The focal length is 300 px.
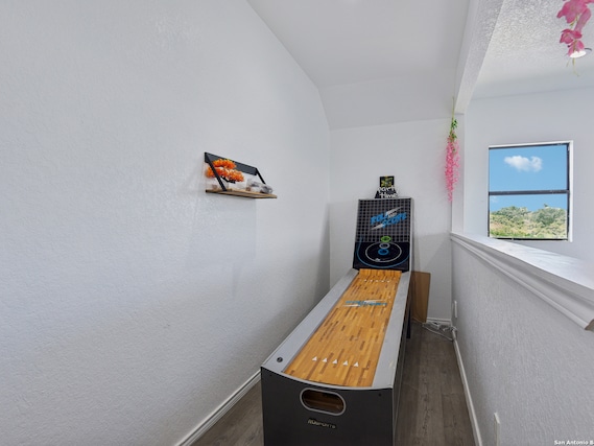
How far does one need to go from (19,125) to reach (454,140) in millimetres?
3654

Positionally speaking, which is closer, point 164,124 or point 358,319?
point 164,124

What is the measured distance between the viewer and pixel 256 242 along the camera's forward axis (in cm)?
229

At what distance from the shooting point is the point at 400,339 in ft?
5.85

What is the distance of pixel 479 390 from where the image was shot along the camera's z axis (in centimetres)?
164

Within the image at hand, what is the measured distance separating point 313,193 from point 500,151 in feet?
8.85

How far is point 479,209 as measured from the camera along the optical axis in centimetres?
402

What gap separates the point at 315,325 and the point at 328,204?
7.22 ft

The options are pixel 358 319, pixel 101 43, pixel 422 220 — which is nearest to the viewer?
pixel 101 43

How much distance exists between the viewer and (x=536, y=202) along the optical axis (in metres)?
3.86

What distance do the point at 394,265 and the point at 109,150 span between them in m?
2.85

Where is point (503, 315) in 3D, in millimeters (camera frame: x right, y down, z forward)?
(871, 390, 1221)

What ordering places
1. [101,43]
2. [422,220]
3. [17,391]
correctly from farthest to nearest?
[422,220]
[101,43]
[17,391]

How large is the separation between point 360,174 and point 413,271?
1385 millimetres

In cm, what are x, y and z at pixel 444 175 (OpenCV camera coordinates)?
(176, -56, 349)

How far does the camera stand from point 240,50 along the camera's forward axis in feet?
6.97

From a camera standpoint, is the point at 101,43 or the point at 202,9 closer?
the point at 101,43

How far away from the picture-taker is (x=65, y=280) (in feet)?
3.63

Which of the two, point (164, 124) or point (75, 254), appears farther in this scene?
point (164, 124)

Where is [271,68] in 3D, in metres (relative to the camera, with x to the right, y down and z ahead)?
(-0.21, -1.31, 2.56)

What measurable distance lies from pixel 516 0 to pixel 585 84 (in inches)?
89.6

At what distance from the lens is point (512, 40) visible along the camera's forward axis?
264 centimetres

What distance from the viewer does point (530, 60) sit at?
116 inches
